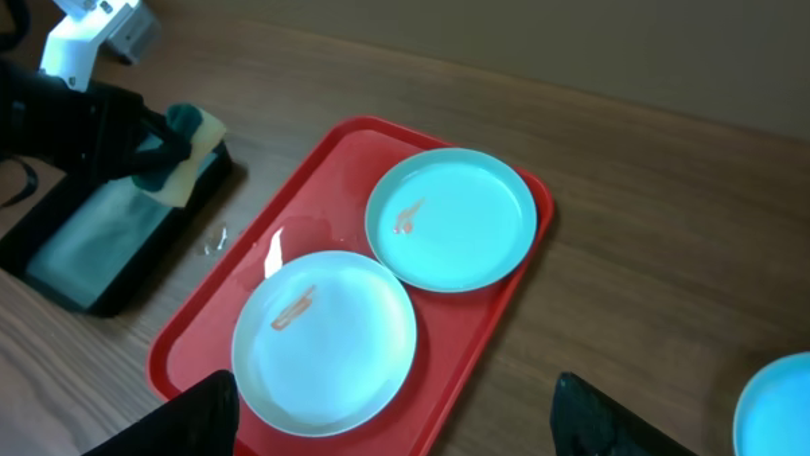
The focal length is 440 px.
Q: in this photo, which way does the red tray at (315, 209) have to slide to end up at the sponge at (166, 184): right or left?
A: left
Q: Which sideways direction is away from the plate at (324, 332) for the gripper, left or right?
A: right
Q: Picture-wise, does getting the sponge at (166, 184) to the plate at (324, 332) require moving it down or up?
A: down
